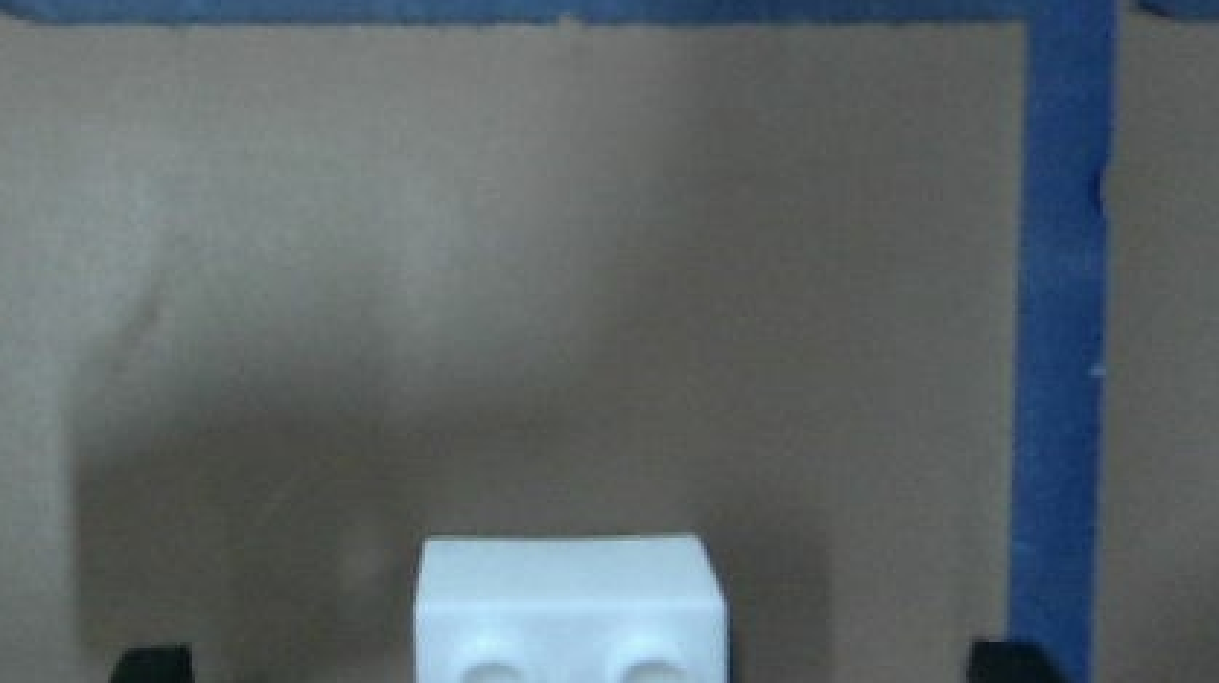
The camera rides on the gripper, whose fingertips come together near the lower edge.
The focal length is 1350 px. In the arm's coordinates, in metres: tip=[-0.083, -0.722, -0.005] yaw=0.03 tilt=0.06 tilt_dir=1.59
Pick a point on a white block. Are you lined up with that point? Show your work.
White block: at (571, 658)
Going straight down, the gripper lands at: (589, 666)
Gap right in the image: about -0.003 m
Gap up in the image: about 0.008 m
Image right, in the arm's axes = (cos(yaw), sin(yaw)) = (cos(0.03), sin(0.03)) = (1.000, 0.030)
Image up, in the arm's axes = (-sin(yaw), cos(yaw)) = (-0.030, 1.000)
Move = gap right * image right + gap up * image up = -0.003 * (1.000, 0.030) + 0.008 * (-0.030, 1.000) = (-0.003, 0.008) m
Target = tip + move = (-0.083, -0.722) + (-0.003, 0.008) = (-0.086, -0.714) m
Distance to move = sqrt((-0.003)^2 + 0.008^2) = 0.009 m
Lined up (within 0.02 m)? 0.009 < 0.02, so yes
